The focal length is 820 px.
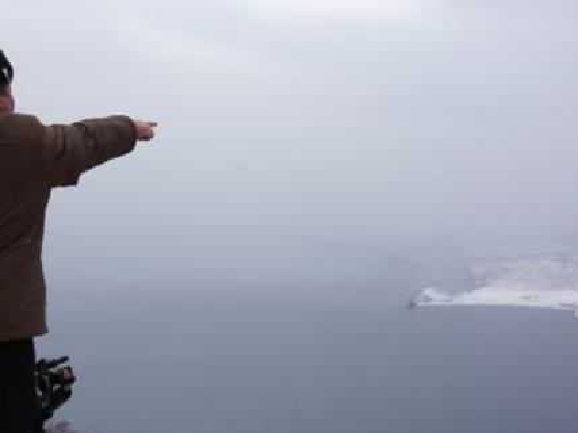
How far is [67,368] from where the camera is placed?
3980 mm

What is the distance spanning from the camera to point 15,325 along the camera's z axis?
7.01 ft

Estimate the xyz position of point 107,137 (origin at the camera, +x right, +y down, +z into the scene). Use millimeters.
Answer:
(-510, -222, 2272)

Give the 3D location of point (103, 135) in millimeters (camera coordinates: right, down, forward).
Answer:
(-520, -225, 2265)

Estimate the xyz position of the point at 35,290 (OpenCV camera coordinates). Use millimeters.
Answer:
(-699, 203, 2206)

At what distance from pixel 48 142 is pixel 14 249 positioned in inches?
11.9

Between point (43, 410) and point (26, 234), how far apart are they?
197 cm

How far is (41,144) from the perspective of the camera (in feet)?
7.01

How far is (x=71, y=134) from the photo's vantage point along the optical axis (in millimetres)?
2193

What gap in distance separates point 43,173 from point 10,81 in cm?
33

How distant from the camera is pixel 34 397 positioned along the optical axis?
232 cm

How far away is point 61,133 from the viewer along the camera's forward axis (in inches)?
85.8

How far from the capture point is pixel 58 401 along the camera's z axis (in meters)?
3.98

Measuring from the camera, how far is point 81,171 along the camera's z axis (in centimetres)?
224

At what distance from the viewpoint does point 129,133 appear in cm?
232
